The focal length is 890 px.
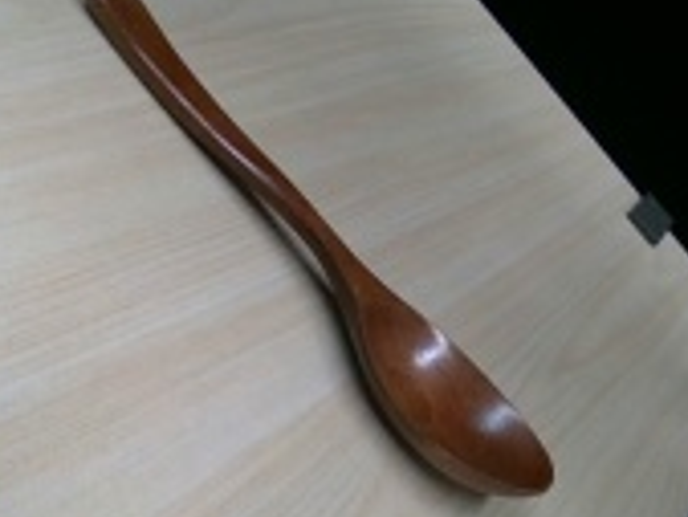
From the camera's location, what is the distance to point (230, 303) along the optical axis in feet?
0.703

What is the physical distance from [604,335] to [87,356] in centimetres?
22.5

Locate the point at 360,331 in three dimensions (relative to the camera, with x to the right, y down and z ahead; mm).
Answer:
(4, 19, 225)

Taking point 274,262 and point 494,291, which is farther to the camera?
point 494,291

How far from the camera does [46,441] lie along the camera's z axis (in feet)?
0.518

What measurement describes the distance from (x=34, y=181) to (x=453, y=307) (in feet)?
0.453

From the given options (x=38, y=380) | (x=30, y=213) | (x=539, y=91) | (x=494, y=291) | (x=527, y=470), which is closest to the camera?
(x=38, y=380)

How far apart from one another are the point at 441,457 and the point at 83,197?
106 mm

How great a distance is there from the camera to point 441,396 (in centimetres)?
22.3

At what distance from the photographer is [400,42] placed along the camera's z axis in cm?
38.4

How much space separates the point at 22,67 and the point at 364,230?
0.361 feet

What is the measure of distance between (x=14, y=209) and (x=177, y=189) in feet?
0.162

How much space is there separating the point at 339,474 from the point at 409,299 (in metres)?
0.078

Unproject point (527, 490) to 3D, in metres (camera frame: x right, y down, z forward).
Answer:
(0.046, 0.058, 0.220)

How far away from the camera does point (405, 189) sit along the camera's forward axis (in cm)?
30.8

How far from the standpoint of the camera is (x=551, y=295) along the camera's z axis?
33.3 centimetres

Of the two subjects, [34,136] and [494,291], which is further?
[494,291]

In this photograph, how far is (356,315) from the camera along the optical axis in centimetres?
22.8

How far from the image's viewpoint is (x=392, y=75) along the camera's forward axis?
0.359 m

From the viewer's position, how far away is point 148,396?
0.180 meters

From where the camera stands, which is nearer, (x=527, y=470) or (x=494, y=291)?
(x=527, y=470)

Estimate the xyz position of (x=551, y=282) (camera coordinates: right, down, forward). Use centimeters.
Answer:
(7.8, 1.0, 34.0)

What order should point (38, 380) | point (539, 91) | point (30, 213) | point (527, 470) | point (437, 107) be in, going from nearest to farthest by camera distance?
point (38, 380) < point (30, 213) < point (527, 470) < point (437, 107) < point (539, 91)
